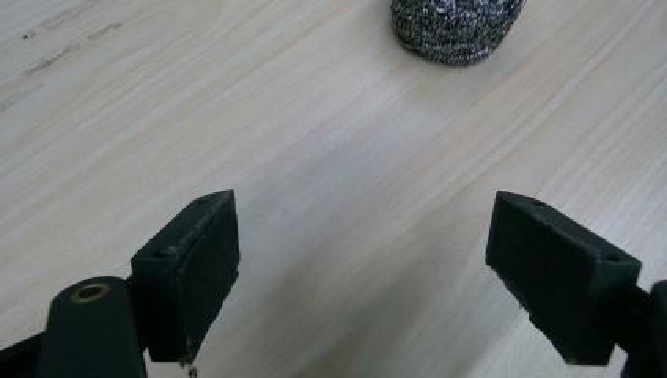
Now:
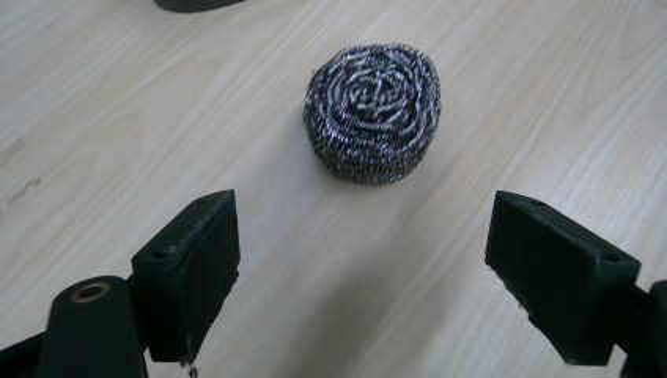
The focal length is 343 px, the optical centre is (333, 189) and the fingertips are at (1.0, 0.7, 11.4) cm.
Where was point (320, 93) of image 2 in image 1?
out of view
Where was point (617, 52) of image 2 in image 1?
out of view
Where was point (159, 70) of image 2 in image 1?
out of view
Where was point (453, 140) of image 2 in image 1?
[528, 41]
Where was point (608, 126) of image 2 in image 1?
out of view
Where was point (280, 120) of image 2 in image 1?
[364, 2]
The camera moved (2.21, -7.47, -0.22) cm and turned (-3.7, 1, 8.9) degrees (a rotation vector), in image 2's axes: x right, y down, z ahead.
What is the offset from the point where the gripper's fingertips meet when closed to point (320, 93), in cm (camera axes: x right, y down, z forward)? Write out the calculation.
Match in image 1: out of view, so can't triangulate
Estimated depth: about 13.9 cm
Right of the camera = (x - centre x) * depth / focal length = (320 - 333) * 13.9 / 343 = -0.5 cm
Down from the camera = (y - centre y) * depth / focal length = (93 - 189) * 13.9 / 343 = -3.9 cm
From the fingertips = (right, down, depth) - fingertips = (-0.5, -3.9, 13.9) - (1.0, 0.7, 11.4) = (-1.5, -4.6, 2.5) cm
Would the fingertips close on that exact spot? no
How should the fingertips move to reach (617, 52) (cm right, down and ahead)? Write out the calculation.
Match in image 1: out of view, so can't triangulate
Estimated depth: about 17.7 cm
Right of the camera = (x - centre x) * depth / focal length = (617 - 333) * 17.7 / 343 = 14.7 cm
Down from the camera = (y - centre y) * depth / focal length = (52 - 189) * 17.7 / 343 = -7.1 cm
From the fingertips = (right, down, depth) - fingertips = (14.7, -7.1, 17.7) - (1.0, 0.7, 11.4) = (13.7, -7.8, 6.3) cm
Would the fingertips close on that exact spot? no
